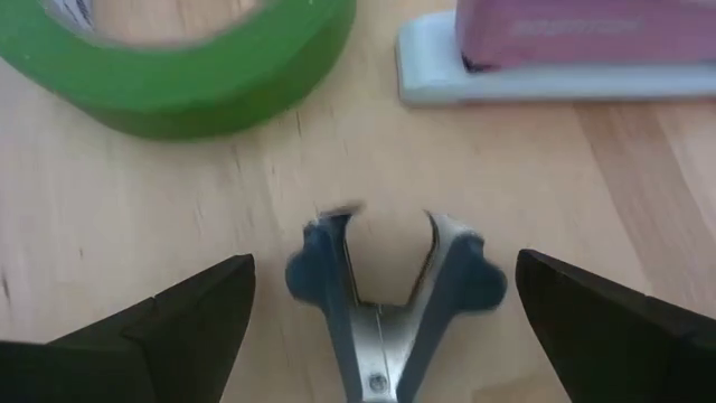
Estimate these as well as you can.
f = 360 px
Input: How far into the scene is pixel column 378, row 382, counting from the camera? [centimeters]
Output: Approximately 9.8 cm.
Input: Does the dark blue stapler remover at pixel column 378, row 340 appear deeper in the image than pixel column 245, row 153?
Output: no
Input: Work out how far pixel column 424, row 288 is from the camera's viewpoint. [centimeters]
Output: 9.5 cm from the camera.
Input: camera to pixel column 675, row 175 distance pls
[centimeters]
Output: That's 12.2 cm.
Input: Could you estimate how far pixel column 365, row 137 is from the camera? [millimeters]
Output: Roughly 124 mm.
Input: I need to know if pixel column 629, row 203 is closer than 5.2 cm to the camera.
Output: no
